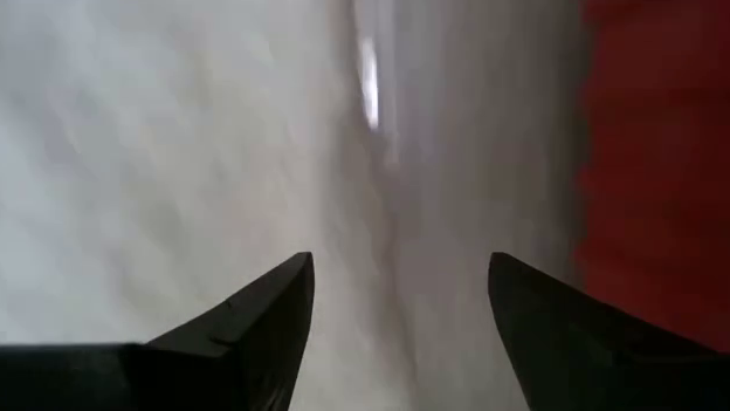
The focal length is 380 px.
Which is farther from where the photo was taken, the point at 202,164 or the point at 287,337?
the point at 202,164

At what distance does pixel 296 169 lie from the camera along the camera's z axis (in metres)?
0.160

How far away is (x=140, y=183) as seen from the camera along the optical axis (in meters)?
0.151

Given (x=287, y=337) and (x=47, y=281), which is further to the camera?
(x=47, y=281)

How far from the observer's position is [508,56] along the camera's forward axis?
168 mm

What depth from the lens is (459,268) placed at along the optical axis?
0.585ft

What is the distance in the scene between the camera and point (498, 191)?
0.578ft

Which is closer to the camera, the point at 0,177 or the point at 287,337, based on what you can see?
the point at 287,337

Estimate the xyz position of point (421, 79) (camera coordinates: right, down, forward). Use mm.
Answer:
(24, -54, 164)

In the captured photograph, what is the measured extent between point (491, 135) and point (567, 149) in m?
0.040

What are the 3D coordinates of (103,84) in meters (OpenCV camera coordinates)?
(-0.100, -0.046, 0.144)

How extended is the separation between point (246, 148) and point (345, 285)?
0.073 metres

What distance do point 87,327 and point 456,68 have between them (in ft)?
0.623

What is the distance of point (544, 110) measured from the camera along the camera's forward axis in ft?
0.572

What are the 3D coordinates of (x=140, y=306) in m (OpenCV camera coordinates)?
(-0.093, 0.042, 0.157)

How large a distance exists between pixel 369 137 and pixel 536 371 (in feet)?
0.364

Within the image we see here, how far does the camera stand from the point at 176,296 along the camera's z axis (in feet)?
0.520

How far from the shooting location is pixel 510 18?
0.545 feet

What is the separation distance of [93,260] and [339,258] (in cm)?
10.0

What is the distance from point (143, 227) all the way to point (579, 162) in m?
0.198

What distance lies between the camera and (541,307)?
3.03 inches
